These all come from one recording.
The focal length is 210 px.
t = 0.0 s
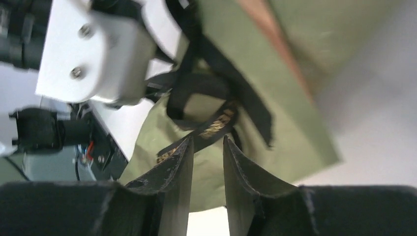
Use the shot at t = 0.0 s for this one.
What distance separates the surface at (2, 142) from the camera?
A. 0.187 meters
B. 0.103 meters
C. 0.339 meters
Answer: C
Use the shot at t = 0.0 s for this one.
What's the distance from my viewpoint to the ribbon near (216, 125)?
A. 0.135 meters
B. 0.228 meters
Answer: B
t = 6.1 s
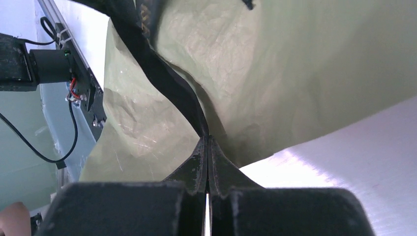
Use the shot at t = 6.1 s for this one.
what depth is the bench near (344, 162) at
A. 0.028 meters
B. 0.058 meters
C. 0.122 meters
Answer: C
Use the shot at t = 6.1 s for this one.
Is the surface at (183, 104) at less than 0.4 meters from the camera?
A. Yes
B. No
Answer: A
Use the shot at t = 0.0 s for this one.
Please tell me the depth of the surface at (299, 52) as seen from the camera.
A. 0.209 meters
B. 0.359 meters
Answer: A
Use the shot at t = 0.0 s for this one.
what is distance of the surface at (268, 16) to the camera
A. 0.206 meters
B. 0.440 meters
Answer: A
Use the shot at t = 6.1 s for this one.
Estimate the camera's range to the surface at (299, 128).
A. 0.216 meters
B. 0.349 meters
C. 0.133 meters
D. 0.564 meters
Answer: C
